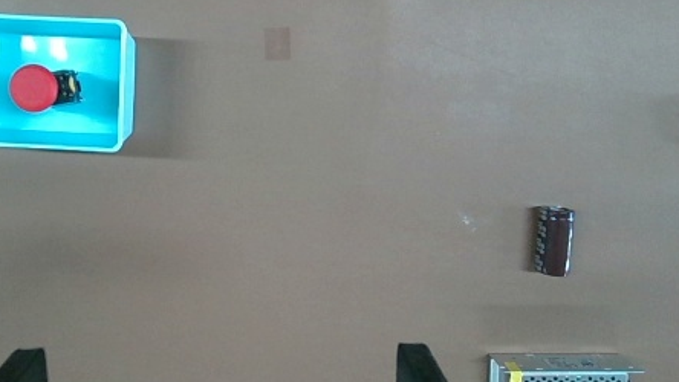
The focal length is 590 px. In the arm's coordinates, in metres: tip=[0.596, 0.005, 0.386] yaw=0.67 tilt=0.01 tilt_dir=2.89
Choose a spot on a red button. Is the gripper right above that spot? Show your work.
Red button: pixel (32, 87)
Going straight down, the gripper lands at: (256, 170)
Error right in the image ≈ -0.176 m
Error up in the image ≈ 0.081 m
Image right, in the arm's axes = (cos(yaw), sin(yaw)) = (cos(0.67), sin(0.67)) = (0.784, 0.621)
Image up, in the arm's axes = (-sin(yaw), cos(yaw)) = (-0.621, 0.784)
Move = error right × image right + error up × image up = -0.176 × (0.784, 0.621) + 0.081 × (-0.621, 0.784) = (-0.188, -0.046) m
Goal = tip + move = (0.596, 0.005) + (-0.188, -0.046) = (0.408, -0.041) m
Distance to move = √((-0.188)² + (-0.046)²) = 0.194 m
Lined up (within 0.02 m)? 0.194 ≥ 0.02, so no
